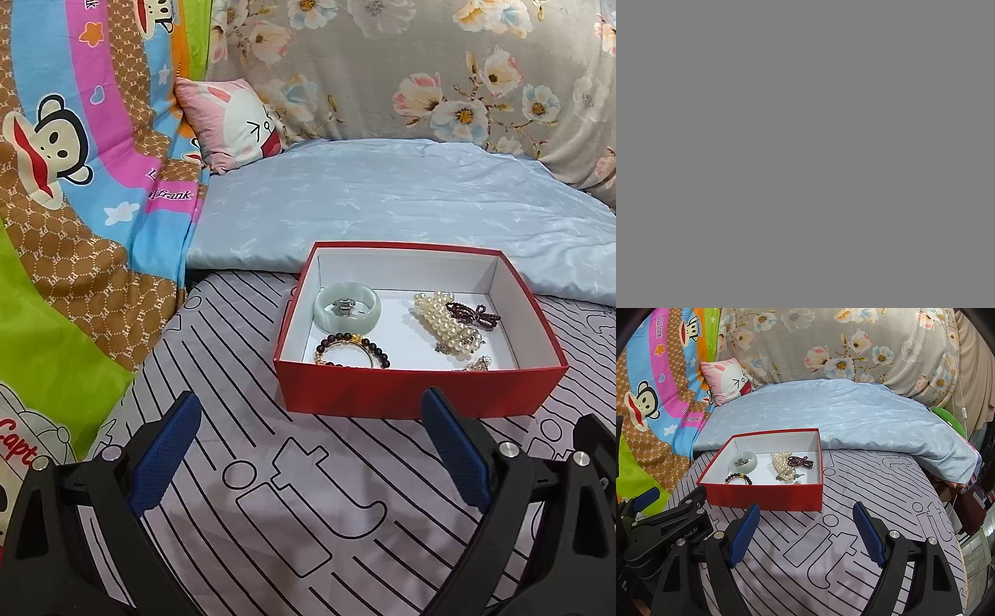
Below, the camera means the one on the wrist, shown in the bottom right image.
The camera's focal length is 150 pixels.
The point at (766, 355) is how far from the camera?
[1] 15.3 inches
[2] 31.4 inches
[2]
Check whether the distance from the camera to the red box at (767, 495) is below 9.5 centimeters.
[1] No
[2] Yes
[1]
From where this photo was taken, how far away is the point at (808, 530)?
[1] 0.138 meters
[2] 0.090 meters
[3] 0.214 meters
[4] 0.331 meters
[3]
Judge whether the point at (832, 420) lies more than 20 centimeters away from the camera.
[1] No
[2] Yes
[2]
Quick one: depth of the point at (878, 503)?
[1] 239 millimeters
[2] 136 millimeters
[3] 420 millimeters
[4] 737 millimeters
[1]
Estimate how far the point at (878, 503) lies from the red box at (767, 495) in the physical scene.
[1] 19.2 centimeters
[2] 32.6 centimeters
[1]
